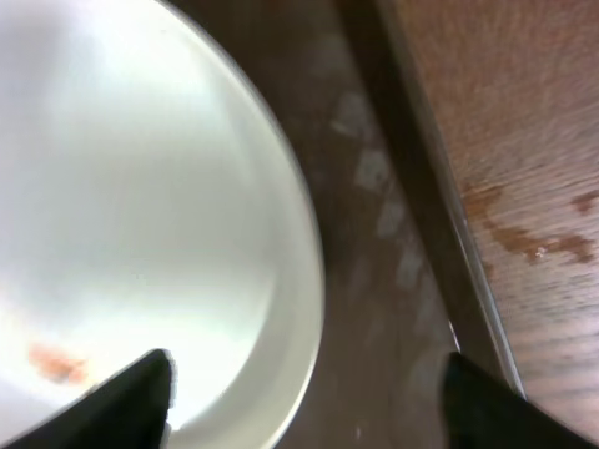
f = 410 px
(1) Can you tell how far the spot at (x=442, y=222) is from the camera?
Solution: 12.5 centimeters.
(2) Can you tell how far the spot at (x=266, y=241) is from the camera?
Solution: 13.5 centimeters.
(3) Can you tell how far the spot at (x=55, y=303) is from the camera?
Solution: 15.8 centimeters.
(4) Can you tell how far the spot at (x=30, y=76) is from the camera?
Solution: 13.3 centimeters.
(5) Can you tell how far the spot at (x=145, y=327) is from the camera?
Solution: 15.3 centimeters.
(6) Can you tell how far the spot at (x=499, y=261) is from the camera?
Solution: 12.5 centimeters.
